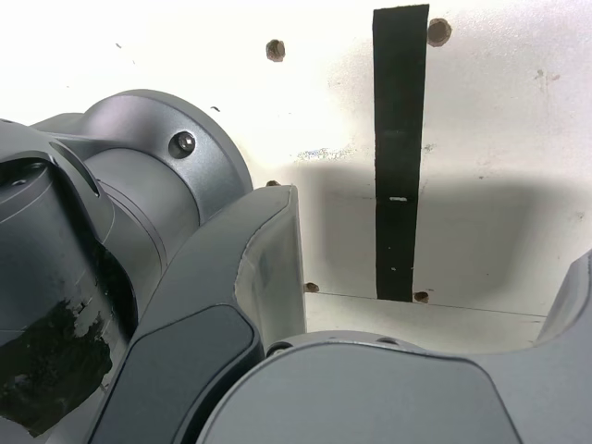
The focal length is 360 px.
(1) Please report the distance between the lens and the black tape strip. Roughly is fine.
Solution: 14 cm from the camera.
